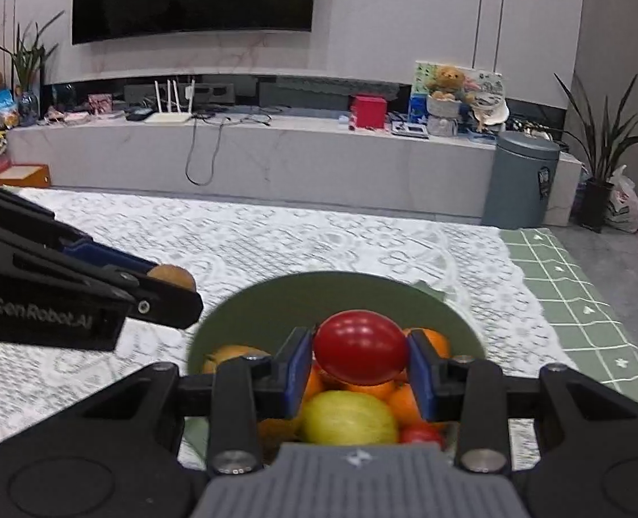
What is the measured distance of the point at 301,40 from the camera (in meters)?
1.68

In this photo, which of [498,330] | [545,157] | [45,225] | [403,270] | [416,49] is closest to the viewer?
[45,225]

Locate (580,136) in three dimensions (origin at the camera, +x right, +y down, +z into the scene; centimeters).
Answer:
(122.2, -57.0, 166.9)

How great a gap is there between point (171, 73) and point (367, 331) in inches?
79.65

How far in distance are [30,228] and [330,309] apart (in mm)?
252

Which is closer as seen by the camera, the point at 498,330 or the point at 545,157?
the point at 498,330

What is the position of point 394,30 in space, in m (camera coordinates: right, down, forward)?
(0.308, -0.976, 1.621)

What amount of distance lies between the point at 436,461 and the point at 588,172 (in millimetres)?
2071

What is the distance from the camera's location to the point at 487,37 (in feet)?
5.18

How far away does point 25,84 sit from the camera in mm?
1764

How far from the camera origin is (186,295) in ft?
0.60

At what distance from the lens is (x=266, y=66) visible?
1.76m

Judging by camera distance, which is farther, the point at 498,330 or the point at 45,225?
the point at 498,330

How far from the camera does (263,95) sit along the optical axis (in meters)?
1.86

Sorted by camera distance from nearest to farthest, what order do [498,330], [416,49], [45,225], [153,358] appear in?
[45,225] < [153,358] < [498,330] < [416,49]

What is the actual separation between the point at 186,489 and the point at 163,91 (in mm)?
2055

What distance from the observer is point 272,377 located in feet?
0.34

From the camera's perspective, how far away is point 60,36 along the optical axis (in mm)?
1713

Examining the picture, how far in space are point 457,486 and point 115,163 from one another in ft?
6.64

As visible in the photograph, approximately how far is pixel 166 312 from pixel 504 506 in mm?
156

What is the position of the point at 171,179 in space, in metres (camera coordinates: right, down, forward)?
(-0.651, -0.340, 1.776)

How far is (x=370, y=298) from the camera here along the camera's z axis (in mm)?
352
